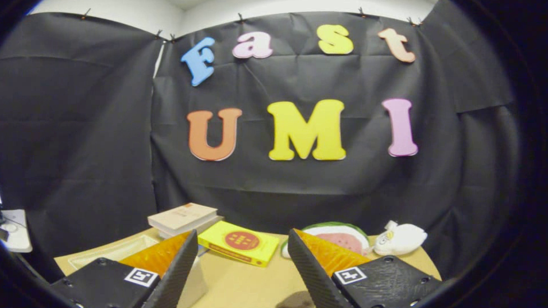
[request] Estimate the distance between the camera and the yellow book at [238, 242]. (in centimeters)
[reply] About 57 cm.
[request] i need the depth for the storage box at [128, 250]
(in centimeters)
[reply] I'd estimate 31 cm.
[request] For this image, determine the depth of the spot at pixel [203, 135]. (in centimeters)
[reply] 97 cm.
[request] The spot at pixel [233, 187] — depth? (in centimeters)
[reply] Depth: 92 cm.
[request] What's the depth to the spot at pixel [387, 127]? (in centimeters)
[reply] I'd estimate 75 cm.
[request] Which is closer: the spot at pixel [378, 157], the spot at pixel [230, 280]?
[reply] It looks like the spot at pixel [230, 280] is nearer.
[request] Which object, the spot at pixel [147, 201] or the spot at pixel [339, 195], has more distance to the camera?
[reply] That would be the spot at pixel [147, 201].
